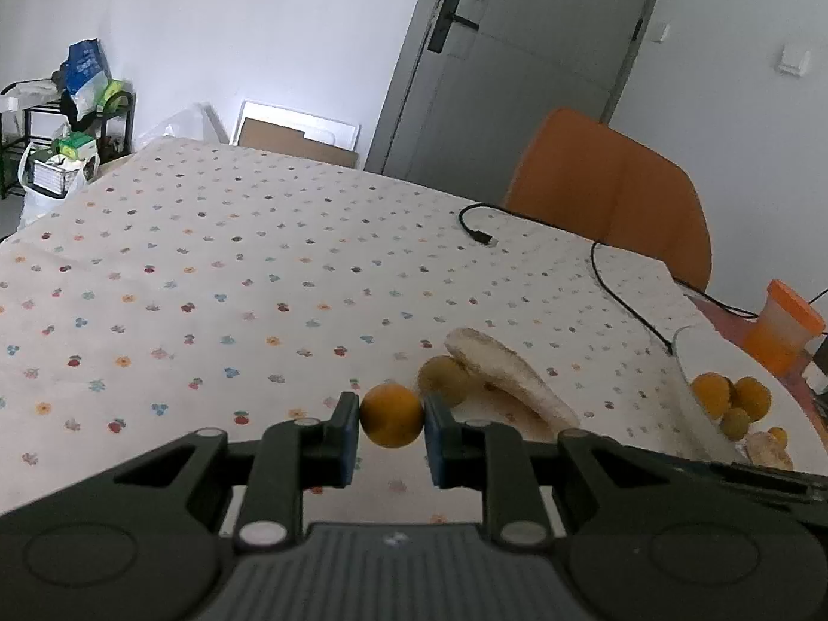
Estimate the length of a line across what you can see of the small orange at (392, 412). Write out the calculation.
True size ≈ 2.1 cm
Edge pixels: (392, 383), (392, 447)
Size in the image = 447 - 383 = 64 px
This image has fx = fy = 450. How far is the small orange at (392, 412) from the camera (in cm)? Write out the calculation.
Depth = focal length · true size / size in the image = 450 · 2.1 / 64 = 14.8 cm
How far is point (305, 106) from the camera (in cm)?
154.6
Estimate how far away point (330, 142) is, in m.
1.60
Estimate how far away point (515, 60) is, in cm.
147.1
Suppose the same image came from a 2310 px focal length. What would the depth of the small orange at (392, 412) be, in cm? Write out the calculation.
Depth = focal length · true size / size in the image = 2310 · 2.1 / 64 = 75.8 cm
